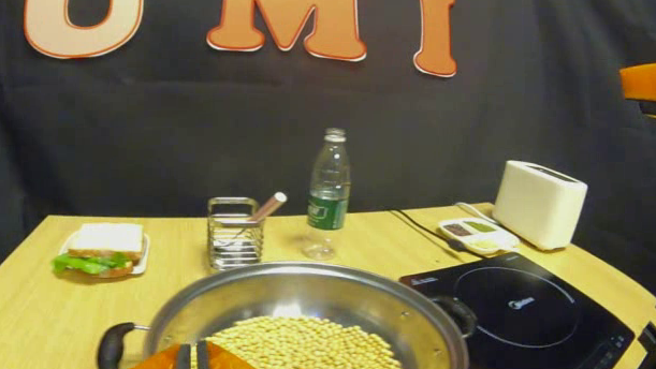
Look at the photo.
<question>Out of the small dish at (x=478, y=234) and the wooden table at (x=13, y=342), which is closer in? Tell me briefly.</question>
<answer>The wooden table, by the look of it.</answer>
<question>Which object has the greater depth, pixel (x=89, y=118) or the steel pot at (x=303, y=291)? Tell me briefly.</question>
<answer>Pixel (x=89, y=118), by depth.</answer>
<question>Pixel (x=343, y=23) closer than 1000 millimetres to the lens?</question>
<answer>yes</answer>
<question>Next: the plate at (x=142, y=261) or pixel (x=323, y=152), which is closer to the camera? Tell me briefly.</question>
<answer>That's the plate at (x=142, y=261).</answer>
